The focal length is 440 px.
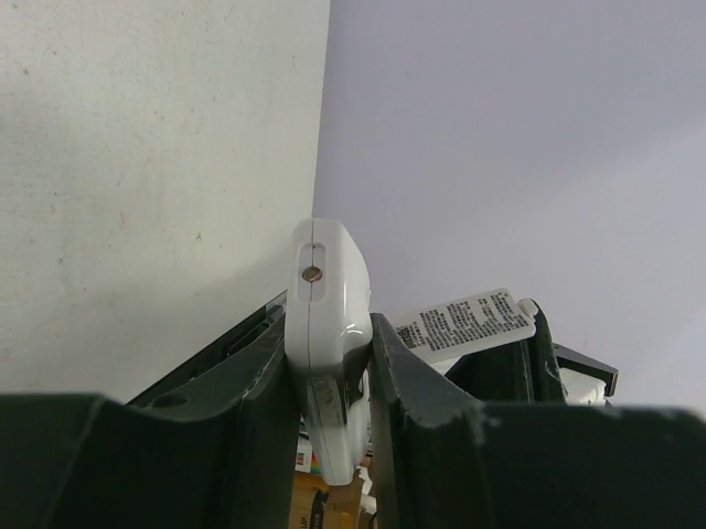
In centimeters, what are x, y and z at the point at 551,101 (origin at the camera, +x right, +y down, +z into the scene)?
(33.8, -28.3, 72.5)

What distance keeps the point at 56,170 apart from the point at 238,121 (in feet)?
0.754

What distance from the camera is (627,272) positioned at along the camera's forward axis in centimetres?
75.9

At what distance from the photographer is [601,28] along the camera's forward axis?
69.7 cm

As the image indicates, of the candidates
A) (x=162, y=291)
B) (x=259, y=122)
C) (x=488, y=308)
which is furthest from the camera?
(x=259, y=122)

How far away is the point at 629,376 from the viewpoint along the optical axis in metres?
0.786

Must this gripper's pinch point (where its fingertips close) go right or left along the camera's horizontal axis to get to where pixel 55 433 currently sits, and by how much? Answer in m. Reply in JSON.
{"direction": "left", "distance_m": 0.017}

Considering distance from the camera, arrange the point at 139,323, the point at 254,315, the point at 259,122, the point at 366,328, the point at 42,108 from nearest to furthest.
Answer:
the point at 366,328, the point at 42,108, the point at 139,323, the point at 259,122, the point at 254,315

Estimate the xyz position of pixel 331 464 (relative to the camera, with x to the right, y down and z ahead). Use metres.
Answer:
(-0.007, 0.072, 0.159)

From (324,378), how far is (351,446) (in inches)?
2.15

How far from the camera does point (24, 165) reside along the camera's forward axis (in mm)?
193

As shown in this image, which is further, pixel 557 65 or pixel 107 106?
pixel 557 65

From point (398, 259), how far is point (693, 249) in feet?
1.661

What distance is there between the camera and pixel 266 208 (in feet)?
1.741

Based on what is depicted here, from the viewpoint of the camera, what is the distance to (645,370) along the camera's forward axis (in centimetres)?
78.4

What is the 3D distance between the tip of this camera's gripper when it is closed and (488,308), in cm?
6.0

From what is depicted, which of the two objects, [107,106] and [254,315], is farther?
[254,315]

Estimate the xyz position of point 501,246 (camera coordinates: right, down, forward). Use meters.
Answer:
(0.270, -0.042, 0.777)

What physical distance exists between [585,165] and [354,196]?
40.1 centimetres

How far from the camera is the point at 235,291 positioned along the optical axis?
465mm

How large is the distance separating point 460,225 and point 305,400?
705 millimetres

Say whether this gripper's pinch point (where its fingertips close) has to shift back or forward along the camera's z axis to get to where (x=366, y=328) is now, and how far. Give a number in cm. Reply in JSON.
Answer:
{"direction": "back", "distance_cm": 3.4}

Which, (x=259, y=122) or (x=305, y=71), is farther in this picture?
(x=305, y=71)

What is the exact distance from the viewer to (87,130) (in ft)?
0.744

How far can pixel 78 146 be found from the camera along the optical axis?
8.74 inches

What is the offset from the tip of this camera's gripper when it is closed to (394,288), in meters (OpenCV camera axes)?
(0.087, 0.018, 0.666)

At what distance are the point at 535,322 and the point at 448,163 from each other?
0.639 meters
